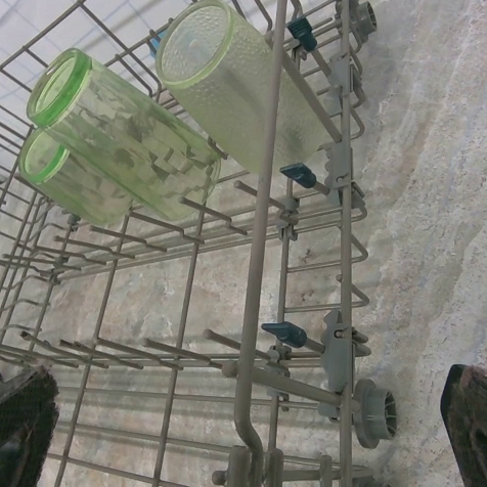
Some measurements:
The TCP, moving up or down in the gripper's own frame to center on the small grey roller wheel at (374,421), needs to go 10.4 cm down.
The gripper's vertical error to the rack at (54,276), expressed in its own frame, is 16.2 cm down.
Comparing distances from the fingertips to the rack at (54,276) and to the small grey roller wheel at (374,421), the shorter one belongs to the small grey roller wheel.
